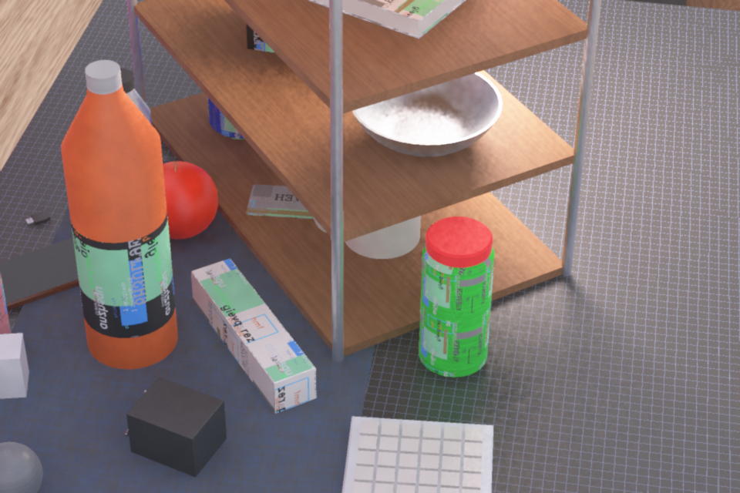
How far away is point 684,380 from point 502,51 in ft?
1.198

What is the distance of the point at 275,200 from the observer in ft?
5.720

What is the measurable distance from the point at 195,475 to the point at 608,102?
29.61 inches

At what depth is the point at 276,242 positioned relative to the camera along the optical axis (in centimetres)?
168.8

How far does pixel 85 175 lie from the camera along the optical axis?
4.628 feet

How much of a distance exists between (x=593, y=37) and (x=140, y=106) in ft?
1.604

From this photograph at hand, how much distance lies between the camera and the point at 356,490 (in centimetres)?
140.7

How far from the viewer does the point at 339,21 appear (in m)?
1.324

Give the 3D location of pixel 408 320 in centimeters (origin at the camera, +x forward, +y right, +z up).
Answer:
(159.4, 3.8, -7.3)

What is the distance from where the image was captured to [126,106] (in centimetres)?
140.4

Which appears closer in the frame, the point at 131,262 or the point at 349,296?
the point at 131,262

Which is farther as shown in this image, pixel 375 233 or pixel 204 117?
pixel 204 117

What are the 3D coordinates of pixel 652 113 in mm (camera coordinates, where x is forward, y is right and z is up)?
(1902, 333, 157)

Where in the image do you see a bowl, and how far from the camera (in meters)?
(435, 117), 1.613 meters

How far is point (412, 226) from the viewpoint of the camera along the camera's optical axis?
1.661 metres

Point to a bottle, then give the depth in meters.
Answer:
[119, 225], 1.441 meters

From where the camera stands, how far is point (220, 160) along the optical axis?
5.912ft

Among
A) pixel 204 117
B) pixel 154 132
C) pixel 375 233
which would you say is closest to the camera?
pixel 154 132

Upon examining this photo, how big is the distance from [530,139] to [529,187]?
0.200m
